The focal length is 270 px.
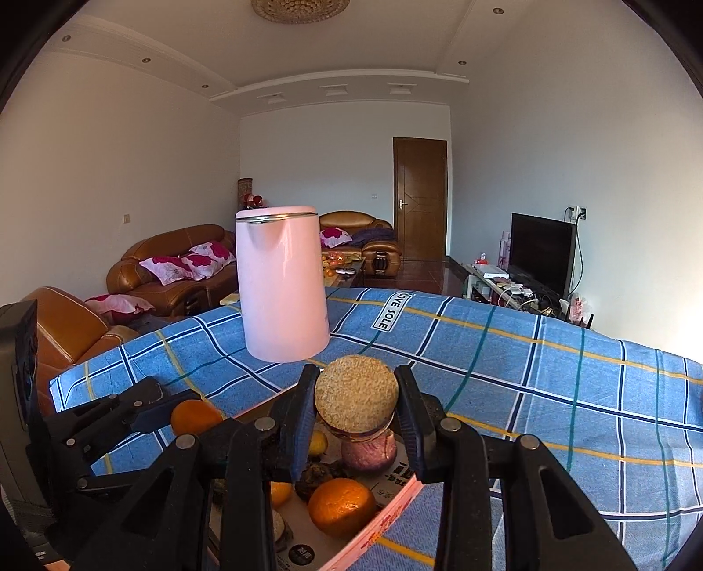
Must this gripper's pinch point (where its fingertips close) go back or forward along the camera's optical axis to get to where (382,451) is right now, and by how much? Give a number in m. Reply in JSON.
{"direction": "forward", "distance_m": 0.053}

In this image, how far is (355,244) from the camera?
3461 mm

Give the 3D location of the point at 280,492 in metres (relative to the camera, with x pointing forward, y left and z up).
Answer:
(0.160, 0.056, -0.142)

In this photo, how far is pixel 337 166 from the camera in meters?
3.917

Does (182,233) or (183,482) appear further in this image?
(182,233)

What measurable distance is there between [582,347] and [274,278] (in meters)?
0.439

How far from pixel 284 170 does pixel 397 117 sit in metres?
2.059

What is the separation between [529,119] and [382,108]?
282.5 centimetres

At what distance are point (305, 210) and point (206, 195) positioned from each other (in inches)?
150.36

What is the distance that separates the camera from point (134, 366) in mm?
298

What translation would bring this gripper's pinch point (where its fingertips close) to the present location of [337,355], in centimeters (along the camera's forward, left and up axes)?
(26.3, 2.7, -4.2)

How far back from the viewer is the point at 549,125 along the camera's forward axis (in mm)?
1233

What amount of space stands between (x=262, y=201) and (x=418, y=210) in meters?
2.571

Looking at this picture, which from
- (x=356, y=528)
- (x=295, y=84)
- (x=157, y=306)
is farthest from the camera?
(x=295, y=84)

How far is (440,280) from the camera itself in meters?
3.539

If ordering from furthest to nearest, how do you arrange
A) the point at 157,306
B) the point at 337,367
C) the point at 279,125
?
the point at 279,125 > the point at 157,306 > the point at 337,367

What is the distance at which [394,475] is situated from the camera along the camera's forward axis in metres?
0.194

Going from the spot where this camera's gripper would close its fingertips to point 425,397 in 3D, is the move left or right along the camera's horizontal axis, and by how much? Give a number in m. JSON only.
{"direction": "right", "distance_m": 0.025}

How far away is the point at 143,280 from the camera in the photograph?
5.830ft

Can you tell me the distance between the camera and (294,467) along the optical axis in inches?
2.61

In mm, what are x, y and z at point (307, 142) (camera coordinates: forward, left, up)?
(3791, 770, 2611)

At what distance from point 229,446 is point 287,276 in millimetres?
291

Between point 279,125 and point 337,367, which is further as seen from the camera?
point 279,125

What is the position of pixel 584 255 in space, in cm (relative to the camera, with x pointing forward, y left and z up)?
(113.1, -133.8, 27.2)

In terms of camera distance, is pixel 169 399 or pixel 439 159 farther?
pixel 439 159

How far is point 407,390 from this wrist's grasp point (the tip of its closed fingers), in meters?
0.037

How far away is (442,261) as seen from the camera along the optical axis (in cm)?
443.1
